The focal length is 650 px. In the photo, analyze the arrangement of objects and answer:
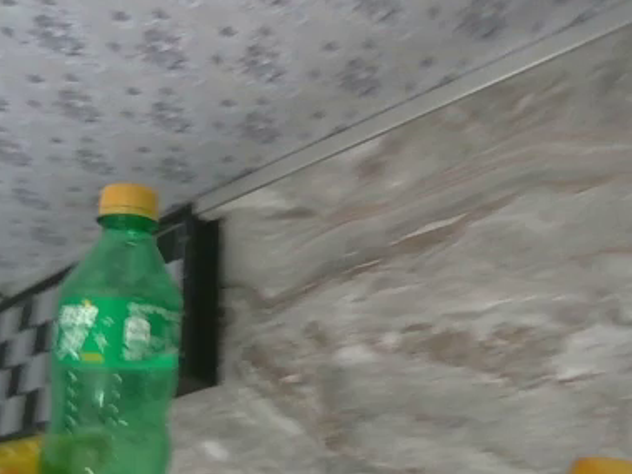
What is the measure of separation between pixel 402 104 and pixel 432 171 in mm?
94

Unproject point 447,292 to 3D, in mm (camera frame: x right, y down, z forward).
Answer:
(97, 41, 485)

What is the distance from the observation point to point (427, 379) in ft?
1.53

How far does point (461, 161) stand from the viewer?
0.53m

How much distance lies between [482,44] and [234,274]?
0.30 m

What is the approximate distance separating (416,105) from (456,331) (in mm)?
219

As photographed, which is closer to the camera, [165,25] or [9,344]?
[165,25]

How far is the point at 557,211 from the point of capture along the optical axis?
18.13 inches

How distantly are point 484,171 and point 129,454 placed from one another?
340 millimetres

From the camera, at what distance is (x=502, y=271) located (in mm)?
466

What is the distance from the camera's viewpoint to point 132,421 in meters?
0.30

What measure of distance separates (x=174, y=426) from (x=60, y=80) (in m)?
0.33

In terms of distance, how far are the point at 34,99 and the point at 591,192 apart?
0.48m

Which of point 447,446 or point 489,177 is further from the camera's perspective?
point 489,177

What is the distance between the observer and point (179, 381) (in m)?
0.56

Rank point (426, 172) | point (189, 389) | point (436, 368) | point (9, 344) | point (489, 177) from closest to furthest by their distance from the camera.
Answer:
point (436, 368), point (489, 177), point (426, 172), point (189, 389), point (9, 344)

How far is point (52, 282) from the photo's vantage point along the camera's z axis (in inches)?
29.42

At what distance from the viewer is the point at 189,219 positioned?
2.087 ft

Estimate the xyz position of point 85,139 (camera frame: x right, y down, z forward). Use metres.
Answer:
(-0.233, -0.099, 0.651)

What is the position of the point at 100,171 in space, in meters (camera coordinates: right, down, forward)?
(-0.234, -0.072, 0.699)

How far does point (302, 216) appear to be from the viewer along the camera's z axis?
608 mm

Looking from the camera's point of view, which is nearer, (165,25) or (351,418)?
(351,418)

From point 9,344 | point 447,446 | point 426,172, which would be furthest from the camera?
point 9,344
